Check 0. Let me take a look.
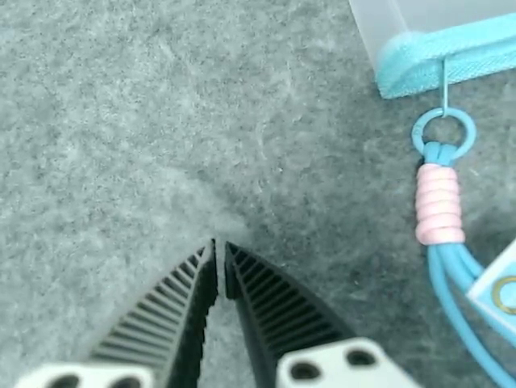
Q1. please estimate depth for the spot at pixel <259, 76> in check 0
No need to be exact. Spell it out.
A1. Sixteen centimetres.

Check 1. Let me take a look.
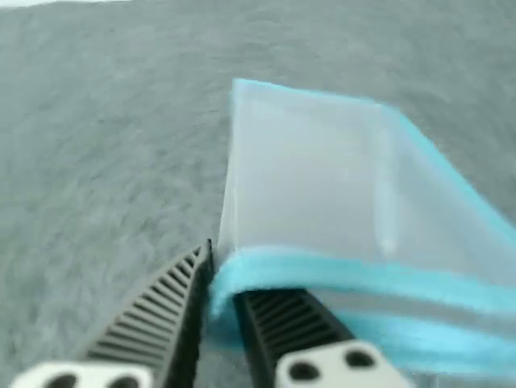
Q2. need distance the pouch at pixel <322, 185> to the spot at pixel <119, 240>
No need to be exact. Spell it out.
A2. Twelve centimetres.

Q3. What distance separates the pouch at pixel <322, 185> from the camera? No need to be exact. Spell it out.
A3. Twenty-one centimetres.

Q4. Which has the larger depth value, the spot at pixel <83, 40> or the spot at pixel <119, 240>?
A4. The spot at pixel <83, 40>.

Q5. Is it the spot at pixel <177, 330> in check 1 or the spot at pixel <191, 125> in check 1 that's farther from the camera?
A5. The spot at pixel <191, 125> in check 1.

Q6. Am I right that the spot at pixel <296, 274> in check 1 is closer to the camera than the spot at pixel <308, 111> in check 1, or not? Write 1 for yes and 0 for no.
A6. 1

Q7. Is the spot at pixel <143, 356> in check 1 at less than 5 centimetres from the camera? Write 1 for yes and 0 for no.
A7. 0

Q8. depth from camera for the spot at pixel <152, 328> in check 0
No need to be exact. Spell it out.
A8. Nine centimetres.

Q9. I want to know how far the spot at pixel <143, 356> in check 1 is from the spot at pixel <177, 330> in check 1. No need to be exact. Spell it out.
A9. One centimetre.

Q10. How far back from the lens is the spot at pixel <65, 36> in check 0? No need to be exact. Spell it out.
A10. Seventeen centimetres.

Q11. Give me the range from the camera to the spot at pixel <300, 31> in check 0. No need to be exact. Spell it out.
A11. Sixteen centimetres.

